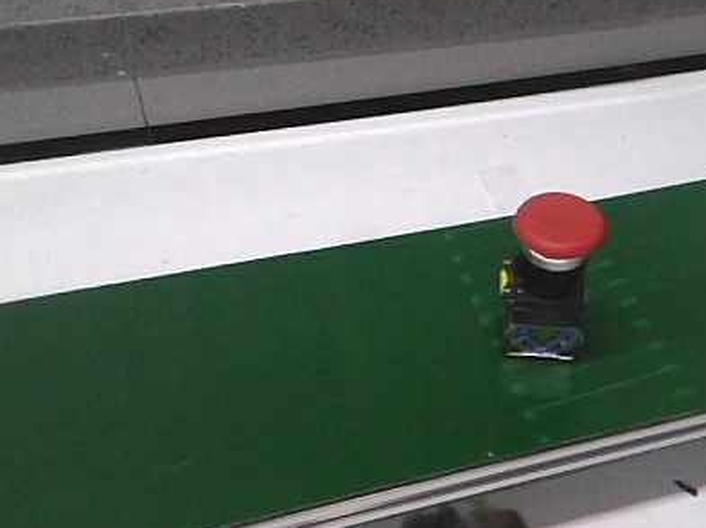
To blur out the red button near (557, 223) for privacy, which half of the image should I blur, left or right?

Right

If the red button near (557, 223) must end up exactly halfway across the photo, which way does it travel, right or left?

Left

